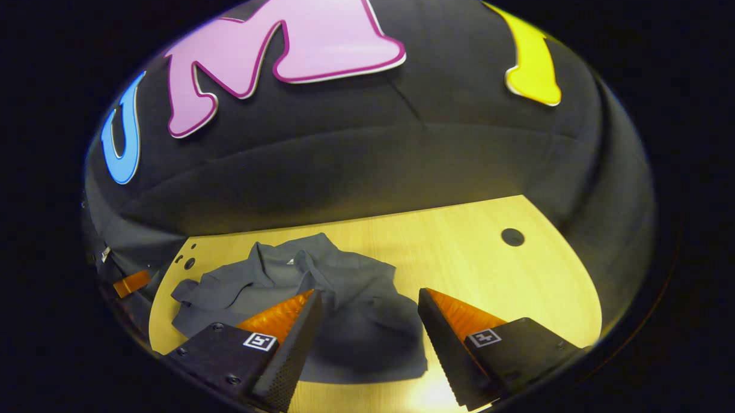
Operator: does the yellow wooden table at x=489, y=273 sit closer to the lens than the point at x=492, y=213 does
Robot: Yes.
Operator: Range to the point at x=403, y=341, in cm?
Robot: About 19.2cm.
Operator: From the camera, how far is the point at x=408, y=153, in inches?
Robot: About 11.4in.
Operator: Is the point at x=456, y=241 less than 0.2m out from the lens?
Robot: No.
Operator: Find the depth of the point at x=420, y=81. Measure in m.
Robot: About 0.191m.
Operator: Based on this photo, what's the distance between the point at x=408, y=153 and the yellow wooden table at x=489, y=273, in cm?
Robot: About 26.4cm.
